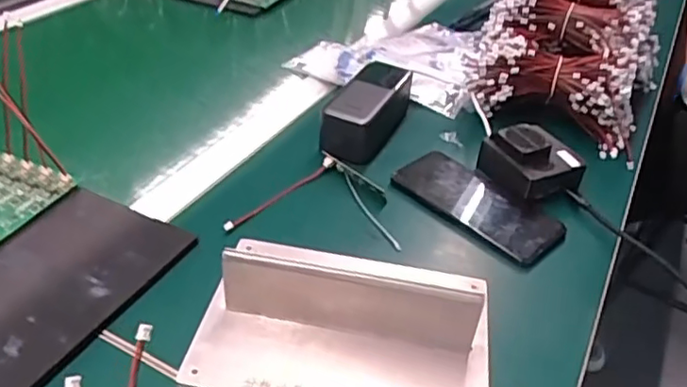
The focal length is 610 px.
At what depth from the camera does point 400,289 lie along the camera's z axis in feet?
1.310

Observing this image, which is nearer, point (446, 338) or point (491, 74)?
point (446, 338)

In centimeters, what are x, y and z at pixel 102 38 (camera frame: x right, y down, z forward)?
(-41.5, -26.7, 105.1)

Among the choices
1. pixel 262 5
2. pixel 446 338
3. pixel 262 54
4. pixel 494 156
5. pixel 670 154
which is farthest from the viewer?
pixel 670 154

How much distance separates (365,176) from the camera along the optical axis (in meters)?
0.572

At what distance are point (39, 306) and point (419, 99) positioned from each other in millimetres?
443

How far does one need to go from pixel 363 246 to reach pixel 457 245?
0.079 meters

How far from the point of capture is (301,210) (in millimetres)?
538

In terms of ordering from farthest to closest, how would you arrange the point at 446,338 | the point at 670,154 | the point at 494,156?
1. the point at 670,154
2. the point at 494,156
3. the point at 446,338

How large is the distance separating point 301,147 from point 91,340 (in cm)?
26.4

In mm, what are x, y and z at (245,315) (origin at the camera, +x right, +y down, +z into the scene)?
(-70, 87, 435)

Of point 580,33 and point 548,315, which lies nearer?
point 548,315

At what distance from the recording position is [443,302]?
0.400 metres

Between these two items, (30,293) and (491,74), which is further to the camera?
(491,74)

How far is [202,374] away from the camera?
0.397m

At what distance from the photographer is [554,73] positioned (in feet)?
2.111

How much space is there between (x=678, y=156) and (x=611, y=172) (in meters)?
0.679

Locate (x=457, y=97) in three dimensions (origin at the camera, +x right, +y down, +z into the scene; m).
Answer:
(0.131, -0.111, 0.704)

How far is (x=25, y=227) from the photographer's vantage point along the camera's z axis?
1.652 ft

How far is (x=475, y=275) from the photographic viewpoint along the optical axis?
49.1 cm

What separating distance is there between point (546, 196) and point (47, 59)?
0.916 m

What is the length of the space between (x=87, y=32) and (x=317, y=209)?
0.715m

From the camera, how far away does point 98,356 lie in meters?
0.415
